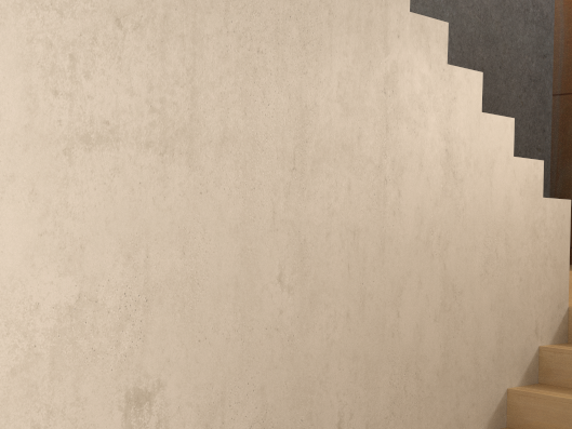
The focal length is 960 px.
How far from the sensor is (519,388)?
438 centimetres

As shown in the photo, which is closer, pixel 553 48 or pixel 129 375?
pixel 129 375

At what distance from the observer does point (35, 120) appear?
9.42 ft

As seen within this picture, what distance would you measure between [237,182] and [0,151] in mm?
836

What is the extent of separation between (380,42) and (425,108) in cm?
37

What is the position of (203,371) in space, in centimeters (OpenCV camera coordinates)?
(-27, 52, 327)

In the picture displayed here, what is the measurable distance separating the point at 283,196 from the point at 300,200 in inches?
3.1

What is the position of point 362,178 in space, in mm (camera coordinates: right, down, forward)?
(301, -140, 3745)

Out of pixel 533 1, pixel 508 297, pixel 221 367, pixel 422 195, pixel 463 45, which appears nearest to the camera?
pixel 221 367

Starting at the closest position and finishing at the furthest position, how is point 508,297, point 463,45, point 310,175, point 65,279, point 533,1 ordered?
point 65,279
point 310,175
point 508,297
point 463,45
point 533,1

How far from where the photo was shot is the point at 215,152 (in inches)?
129

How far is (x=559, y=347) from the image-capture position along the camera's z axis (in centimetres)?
450

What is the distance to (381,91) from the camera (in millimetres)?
3807

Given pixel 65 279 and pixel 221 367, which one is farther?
pixel 221 367

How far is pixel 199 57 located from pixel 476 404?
2.04 m

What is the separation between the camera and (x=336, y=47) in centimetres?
365

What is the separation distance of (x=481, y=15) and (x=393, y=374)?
254cm

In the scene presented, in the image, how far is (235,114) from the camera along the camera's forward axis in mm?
3339

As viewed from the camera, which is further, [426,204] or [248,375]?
[426,204]

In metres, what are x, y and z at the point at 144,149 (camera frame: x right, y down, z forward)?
(-0.45, -0.21, 3.11)

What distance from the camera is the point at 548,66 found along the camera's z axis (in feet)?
19.5

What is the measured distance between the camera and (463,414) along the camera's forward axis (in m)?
4.17

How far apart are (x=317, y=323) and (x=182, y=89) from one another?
1.02 m
